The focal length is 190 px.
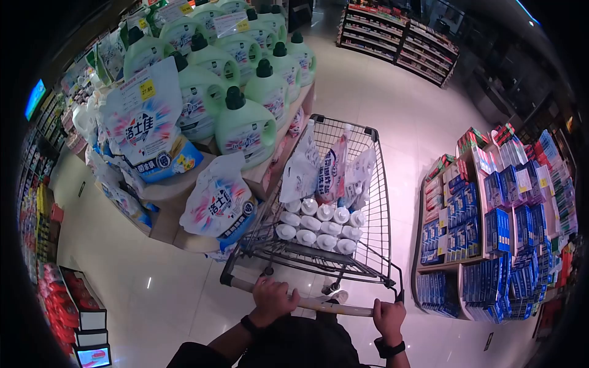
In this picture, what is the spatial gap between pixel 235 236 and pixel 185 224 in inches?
10.80

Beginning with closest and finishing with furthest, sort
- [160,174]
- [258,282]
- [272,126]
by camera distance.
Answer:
[258,282] < [160,174] < [272,126]

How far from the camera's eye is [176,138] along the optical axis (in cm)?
45.9

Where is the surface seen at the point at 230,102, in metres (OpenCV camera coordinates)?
(-0.221, -0.266, 0.488)

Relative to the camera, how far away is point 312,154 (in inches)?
33.00

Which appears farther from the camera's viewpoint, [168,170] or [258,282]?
[168,170]

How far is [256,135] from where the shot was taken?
604mm

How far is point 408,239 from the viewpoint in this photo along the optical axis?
4.945 ft

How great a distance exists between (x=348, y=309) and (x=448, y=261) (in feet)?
3.409

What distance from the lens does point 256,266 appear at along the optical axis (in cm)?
136.0

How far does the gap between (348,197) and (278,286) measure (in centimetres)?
62.9

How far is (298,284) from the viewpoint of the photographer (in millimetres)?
1358

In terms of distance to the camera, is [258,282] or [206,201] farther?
[206,201]

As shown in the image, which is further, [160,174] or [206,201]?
[206,201]

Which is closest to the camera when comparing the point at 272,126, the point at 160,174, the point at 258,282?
the point at 258,282

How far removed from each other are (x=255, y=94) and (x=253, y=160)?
0.849ft

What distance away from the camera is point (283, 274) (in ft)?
4.611

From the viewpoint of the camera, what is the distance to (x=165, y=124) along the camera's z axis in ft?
1.370

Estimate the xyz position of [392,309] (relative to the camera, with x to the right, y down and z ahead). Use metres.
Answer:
(0.225, 0.301, 0.373)

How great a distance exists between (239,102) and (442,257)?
1490 millimetres

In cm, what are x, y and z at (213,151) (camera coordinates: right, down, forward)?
(-34.4, -15.1, 64.6)

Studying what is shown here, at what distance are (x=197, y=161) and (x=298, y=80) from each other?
0.651m

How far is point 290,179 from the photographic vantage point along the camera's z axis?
0.685m
